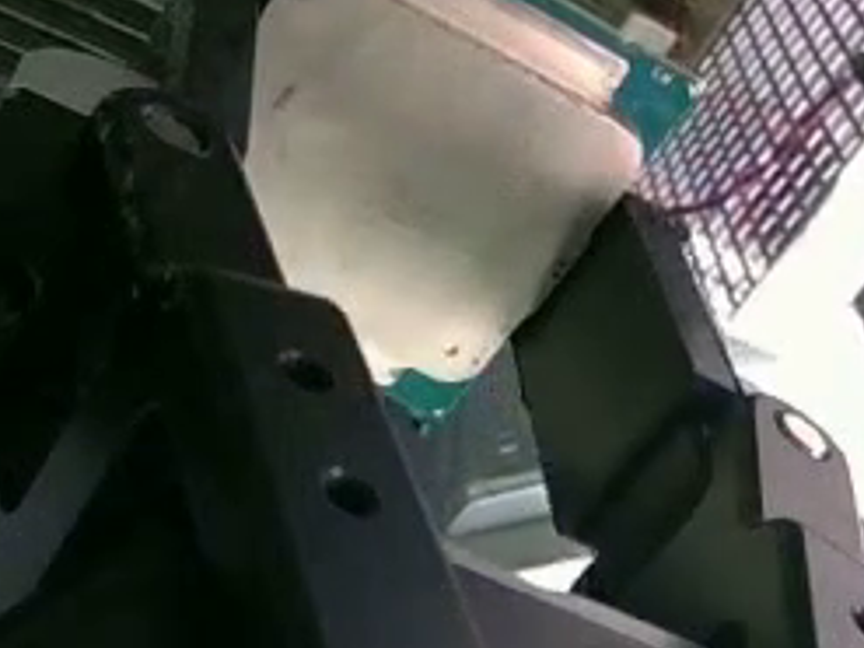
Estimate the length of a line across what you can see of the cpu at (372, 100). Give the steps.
Real size ≈ 4.4 cm
Opposite edges: (262, 10), (568, 261)
Size in pixels = √((568 − 262)² + (261 − 10)²) = 396 px
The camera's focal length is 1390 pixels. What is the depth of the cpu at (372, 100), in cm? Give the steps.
Distance from the camera = focal length × real size ÷ size in pixels = 1390 × 4.4 ÷ 396 = 15.4 cm
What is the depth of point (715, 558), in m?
0.109
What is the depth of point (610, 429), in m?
0.138
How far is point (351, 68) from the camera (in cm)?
14.3
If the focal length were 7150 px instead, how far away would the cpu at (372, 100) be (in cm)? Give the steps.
Distance from the camera = focal length × real size ÷ size in pixels = 7150 × 4.4 ÷ 396 = 79.4 cm
